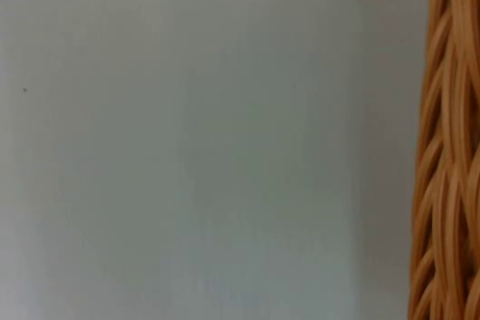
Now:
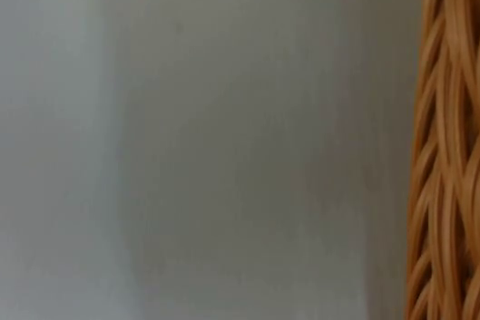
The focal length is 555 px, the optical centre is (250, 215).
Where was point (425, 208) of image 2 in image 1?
moved
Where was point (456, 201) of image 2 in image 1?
moved
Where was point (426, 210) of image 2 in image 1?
moved
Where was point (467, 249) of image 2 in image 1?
moved
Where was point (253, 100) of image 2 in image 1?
out of view
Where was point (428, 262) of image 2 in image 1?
moved
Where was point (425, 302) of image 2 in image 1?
moved
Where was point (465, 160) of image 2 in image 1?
moved
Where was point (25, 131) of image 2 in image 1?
out of view
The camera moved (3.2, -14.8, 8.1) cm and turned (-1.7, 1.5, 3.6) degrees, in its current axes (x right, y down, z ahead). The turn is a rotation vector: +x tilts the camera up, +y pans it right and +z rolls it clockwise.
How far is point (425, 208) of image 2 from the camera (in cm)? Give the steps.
Match in image 1: it moved, so can't triangulate
Estimated depth ≈ 13.6 cm
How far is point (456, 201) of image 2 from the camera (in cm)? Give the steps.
Match in image 1: it moved, so can't triangulate
Estimated depth ≈ 12.2 cm
